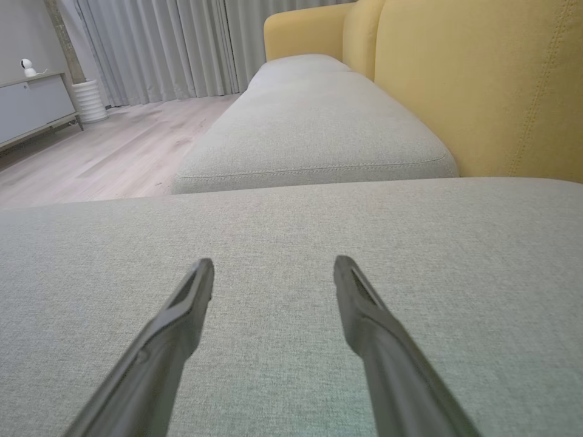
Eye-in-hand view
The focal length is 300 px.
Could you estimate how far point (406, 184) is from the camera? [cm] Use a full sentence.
From the viewpoint of this photo, point (406, 184) is 39.1 cm away.
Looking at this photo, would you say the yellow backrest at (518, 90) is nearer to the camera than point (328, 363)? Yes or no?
No
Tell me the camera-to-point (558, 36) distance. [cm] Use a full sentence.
The camera sees point (558, 36) at a depth of 41.3 cm.
